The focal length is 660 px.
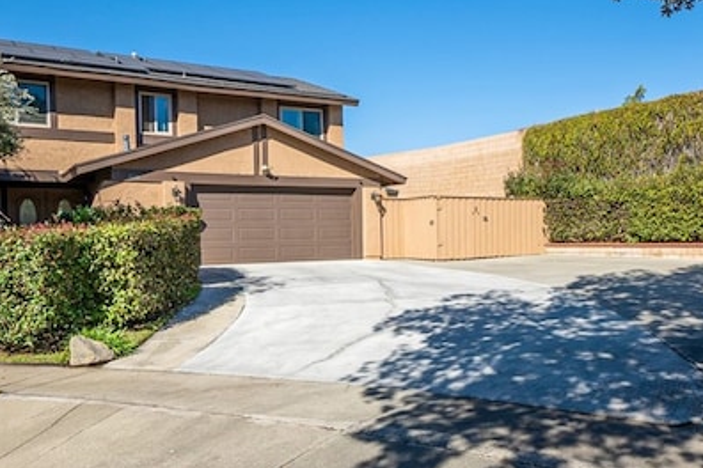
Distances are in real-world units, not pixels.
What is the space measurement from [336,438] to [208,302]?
25.8 feet

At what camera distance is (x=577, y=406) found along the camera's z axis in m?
5.34

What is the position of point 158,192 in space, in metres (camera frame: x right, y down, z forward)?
(-5.26, -1.13, 19.18)

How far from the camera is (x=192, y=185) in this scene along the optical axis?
19640 millimetres

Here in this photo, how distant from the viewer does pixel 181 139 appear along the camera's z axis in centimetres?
1932

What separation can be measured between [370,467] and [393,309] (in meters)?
6.47

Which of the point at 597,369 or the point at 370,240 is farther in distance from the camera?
the point at 370,240

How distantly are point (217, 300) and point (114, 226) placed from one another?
2720mm

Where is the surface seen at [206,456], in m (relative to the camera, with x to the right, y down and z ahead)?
(-1.10, 1.73, 5.23)

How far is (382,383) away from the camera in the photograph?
22.1ft

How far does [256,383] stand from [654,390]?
13.6 feet

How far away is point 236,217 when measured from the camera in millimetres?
20232

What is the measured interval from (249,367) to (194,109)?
16687 millimetres

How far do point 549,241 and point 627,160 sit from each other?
3.86 meters

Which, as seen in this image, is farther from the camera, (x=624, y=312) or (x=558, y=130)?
(x=558, y=130)

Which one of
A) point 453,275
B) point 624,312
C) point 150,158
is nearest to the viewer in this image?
point 624,312

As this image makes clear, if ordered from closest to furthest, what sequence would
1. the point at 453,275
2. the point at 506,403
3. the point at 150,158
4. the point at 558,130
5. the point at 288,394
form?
the point at 506,403 → the point at 288,394 → the point at 453,275 → the point at 150,158 → the point at 558,130

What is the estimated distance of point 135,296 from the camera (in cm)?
1030

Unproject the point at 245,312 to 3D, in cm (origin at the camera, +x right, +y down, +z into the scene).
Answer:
(-176, 135, 1149)

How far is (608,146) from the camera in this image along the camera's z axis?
70.4 ft

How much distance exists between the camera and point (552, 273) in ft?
50.5

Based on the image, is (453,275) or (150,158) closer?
(453,275)

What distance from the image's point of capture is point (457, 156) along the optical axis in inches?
1098
